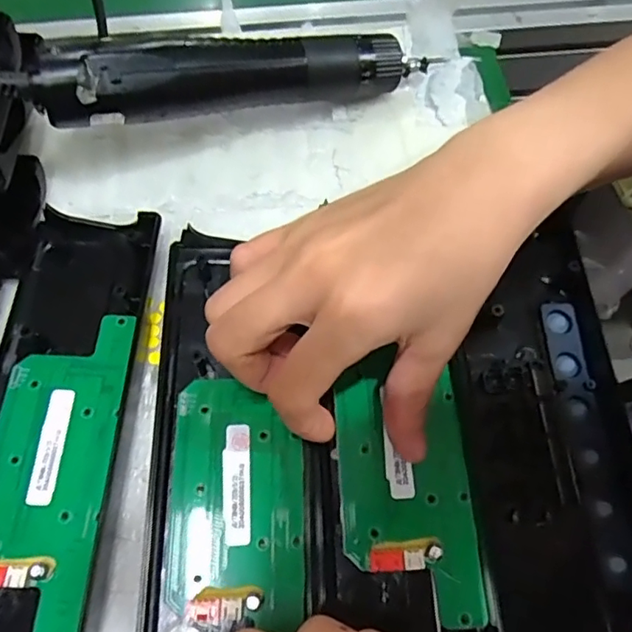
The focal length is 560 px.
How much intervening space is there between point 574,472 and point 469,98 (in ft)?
0.750

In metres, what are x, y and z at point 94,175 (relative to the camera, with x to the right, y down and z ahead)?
(-0.126, -0.080, 0.315)

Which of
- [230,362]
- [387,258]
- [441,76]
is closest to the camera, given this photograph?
[387,258]

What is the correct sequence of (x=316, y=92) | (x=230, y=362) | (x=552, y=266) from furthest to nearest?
1. (x=316, y=92)
2. (x=552, y=266)
3. (x=230, y=362)

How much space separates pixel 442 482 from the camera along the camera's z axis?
23.7cm

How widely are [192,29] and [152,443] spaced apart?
286 millimetres

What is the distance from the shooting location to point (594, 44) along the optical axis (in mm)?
404

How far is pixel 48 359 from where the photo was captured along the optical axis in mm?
256

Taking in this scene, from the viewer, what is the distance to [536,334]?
275mm

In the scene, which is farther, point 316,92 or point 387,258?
point 316,92

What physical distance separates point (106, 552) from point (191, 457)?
5.2 cm

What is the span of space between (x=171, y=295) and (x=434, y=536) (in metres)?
0.165

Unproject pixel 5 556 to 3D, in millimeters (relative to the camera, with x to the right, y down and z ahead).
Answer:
(-123, 95, 219)

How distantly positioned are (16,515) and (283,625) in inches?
4.61

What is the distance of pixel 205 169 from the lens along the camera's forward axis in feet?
1.043

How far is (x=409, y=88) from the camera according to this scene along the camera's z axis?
13.78 inches

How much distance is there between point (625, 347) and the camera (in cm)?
115.3

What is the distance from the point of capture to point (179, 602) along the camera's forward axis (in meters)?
0.215

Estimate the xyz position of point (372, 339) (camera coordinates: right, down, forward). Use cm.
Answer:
(2.0, 0.8, 19.6)

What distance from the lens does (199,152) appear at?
32.2 cm

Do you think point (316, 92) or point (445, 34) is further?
point (445, 34)

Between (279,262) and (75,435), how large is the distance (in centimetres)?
11.9
